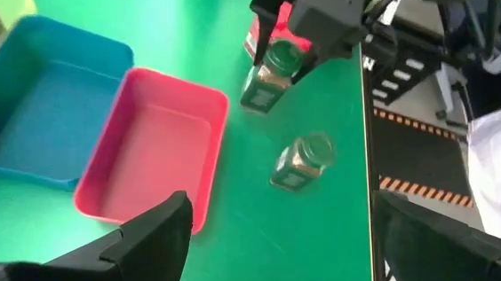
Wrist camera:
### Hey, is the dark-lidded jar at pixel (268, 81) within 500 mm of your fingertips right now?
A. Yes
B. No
A

